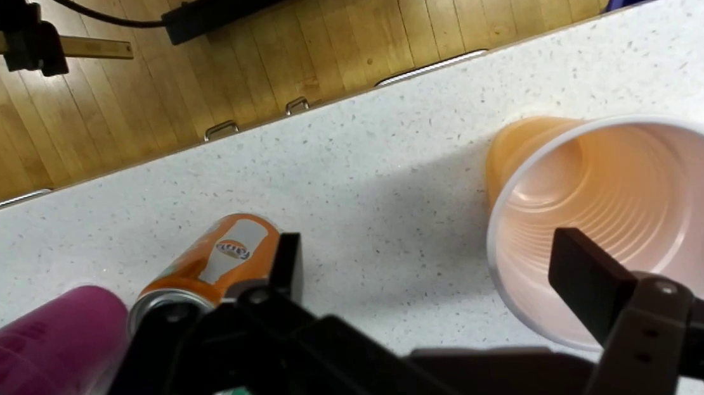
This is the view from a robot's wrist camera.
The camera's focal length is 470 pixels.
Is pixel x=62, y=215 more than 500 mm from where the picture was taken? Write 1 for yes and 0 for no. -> 0
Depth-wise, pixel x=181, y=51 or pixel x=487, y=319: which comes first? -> Pixel x=487, y=319
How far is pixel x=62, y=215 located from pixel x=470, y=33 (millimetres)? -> Around 1138 mm
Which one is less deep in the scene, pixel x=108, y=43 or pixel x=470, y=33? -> Pixel x=108, y=43
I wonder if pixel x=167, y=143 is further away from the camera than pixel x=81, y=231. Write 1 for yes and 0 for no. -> 1
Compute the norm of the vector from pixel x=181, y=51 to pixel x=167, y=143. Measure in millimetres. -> Around 269 mm
